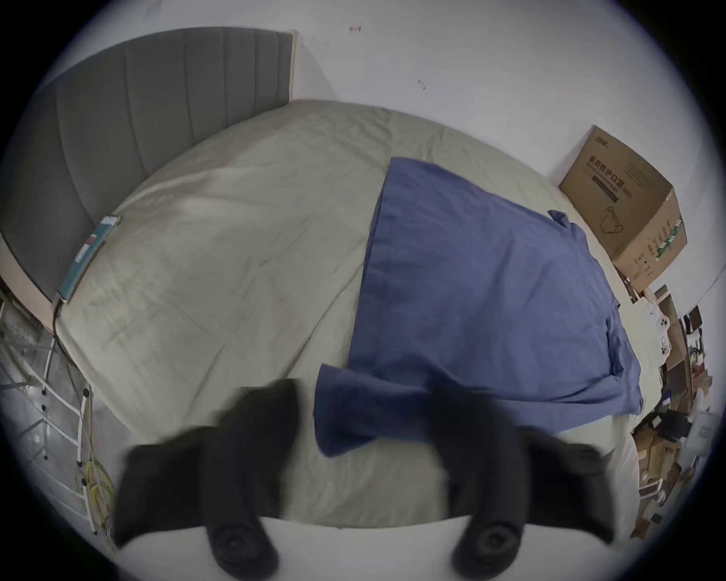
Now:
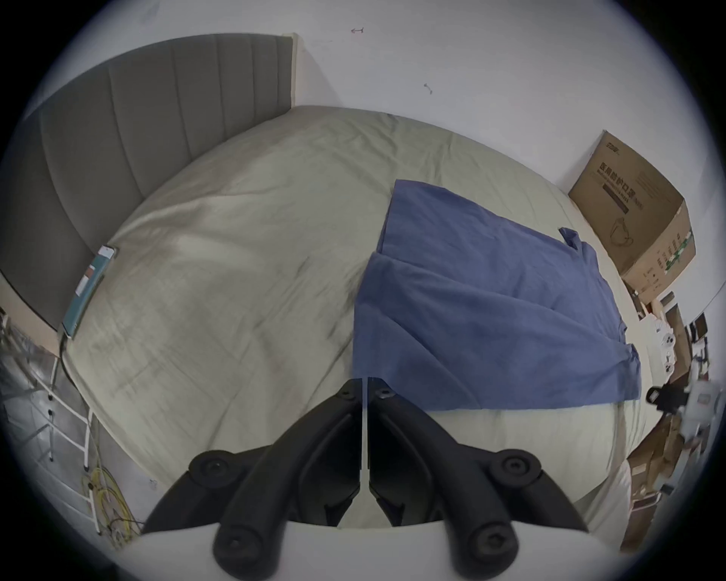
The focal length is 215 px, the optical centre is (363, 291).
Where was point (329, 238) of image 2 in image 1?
[331, 198]
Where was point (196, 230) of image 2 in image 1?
[202, 194]
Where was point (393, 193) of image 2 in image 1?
[388, 167]
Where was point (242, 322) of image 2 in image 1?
[247, 262]
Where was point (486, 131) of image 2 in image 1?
[477, 125]
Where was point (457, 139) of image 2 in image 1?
[448, 131]
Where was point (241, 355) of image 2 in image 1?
[244, 290]
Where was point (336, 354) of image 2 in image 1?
[341, 286]
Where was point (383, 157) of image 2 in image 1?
[379, 141]
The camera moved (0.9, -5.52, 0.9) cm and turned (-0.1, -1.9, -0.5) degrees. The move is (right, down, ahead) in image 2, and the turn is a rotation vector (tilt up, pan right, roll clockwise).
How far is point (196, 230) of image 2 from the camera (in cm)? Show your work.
Match in image 1: (202, 194)
Lens distortion: too large to triangulate
Depth ≈ 22.7 cm
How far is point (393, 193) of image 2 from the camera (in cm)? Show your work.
Match in image 1: (388, 167)
Lens distortion: too large to triangulate
Depth ≈ 31.4 cm
